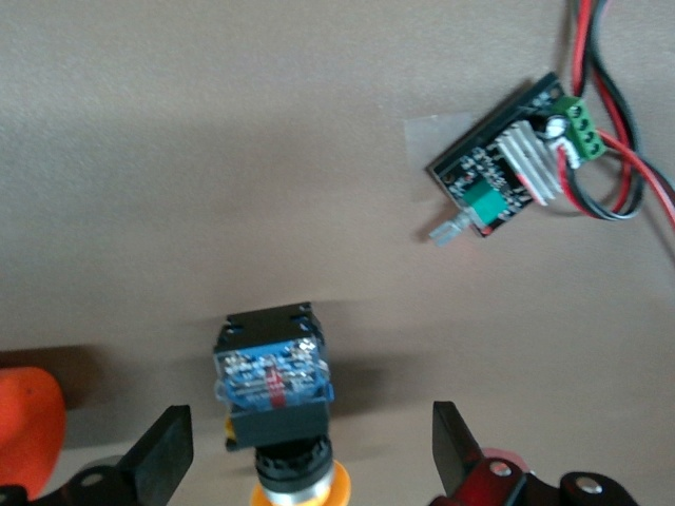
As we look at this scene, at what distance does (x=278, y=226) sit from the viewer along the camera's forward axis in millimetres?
144

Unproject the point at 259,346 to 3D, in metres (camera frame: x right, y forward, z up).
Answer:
(-0.026, 0.129, -0.028)

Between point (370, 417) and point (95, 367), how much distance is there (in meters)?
0.111

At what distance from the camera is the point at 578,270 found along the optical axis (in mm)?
163

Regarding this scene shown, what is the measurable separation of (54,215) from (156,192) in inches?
1.35

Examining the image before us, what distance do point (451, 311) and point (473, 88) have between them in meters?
0.083

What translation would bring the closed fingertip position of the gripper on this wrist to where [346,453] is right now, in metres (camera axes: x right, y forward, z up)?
(0.013, 0.015, -0.024)

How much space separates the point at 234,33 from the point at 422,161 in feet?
0.238

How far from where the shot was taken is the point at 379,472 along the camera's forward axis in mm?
184

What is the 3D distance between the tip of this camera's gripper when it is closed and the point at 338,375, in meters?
0.017

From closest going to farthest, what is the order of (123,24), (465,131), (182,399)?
1. (123,24)
2. (465,131)
3. (182,399)

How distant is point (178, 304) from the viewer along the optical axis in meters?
0.149

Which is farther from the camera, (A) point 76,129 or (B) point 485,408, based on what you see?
(B) point 485,408

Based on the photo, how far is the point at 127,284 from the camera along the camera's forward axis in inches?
5.66

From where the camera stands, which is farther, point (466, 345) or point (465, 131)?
point (466, 345)

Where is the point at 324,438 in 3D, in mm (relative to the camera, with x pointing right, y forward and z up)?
(-6, 152, -67)

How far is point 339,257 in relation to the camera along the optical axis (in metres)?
0.150

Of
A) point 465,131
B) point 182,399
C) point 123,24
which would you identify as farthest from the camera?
point 182,399

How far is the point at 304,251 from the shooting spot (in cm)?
14.8

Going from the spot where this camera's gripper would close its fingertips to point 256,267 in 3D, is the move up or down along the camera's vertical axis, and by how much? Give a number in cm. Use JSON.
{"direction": "up", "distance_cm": 5.9}

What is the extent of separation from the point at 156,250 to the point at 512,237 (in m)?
0.130

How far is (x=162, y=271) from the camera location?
144 mm

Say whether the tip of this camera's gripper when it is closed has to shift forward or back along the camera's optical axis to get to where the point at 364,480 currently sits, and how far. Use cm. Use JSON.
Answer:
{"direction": "forward", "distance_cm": 2.0}

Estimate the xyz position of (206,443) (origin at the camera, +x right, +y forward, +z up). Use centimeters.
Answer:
(-5.6, 16.9, -7.7)

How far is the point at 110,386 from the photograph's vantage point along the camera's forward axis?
15.6cm

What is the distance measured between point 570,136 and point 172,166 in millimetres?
131

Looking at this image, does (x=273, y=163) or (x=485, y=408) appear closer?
(x=273, y=163)
